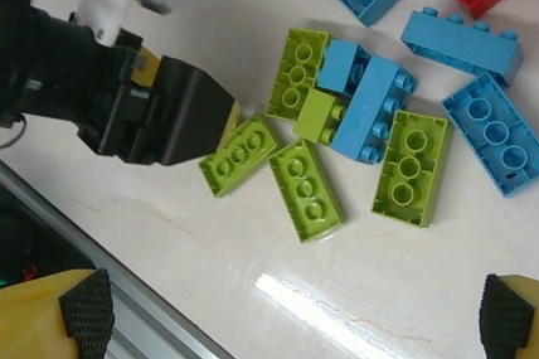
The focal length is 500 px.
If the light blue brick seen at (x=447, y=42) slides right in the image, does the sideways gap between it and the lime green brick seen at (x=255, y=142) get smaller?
No.
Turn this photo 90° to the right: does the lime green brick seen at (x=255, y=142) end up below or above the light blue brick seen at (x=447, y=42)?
Above.
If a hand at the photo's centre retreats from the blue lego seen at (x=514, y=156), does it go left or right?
Left.
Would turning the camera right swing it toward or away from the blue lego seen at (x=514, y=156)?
Toward.
